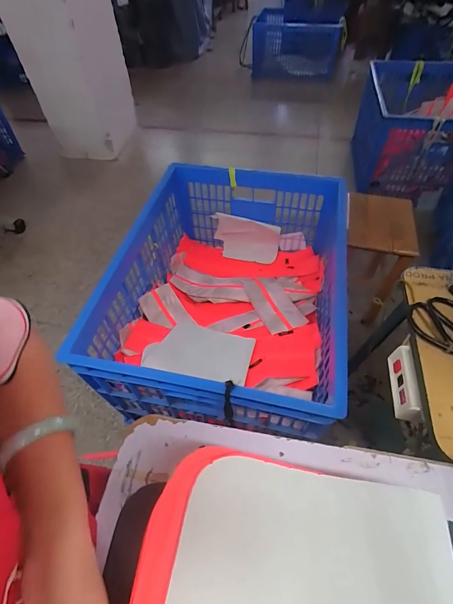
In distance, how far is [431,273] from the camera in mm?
589

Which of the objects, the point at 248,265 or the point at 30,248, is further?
the point at 30,248

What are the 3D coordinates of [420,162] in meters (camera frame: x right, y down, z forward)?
(1.032, -0.744, 1.692)

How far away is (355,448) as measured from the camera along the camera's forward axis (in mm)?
420

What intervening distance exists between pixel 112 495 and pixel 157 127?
2500mm

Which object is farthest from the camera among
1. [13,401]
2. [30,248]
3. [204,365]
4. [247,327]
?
[30,248]

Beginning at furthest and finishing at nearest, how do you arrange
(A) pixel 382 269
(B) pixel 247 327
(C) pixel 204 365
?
(A) pixel 382 269, (B) pixel 247 327, (C) pixel 204 365

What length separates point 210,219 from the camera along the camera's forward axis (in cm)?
125.7

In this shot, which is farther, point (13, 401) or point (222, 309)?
point (222, 309)

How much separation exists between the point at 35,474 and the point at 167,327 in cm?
74.8

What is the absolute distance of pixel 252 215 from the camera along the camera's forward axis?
3.938 ft

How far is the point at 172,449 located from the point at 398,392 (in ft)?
1.179

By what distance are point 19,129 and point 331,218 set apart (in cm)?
232.0

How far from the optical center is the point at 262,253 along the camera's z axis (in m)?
1.337

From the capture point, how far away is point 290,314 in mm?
1078

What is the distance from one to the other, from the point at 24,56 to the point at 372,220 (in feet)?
7.045

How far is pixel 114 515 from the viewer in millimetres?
379

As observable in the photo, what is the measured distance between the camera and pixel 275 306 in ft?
3.618

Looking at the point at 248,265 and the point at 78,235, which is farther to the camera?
the point at 78,235

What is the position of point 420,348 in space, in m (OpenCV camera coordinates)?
(0.305, 0.074, 0.501)

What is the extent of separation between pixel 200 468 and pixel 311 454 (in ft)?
0.564

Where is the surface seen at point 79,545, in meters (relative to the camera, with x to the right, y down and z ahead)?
(-0.119, 0.198, 0.258)

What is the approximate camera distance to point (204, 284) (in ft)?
3.996
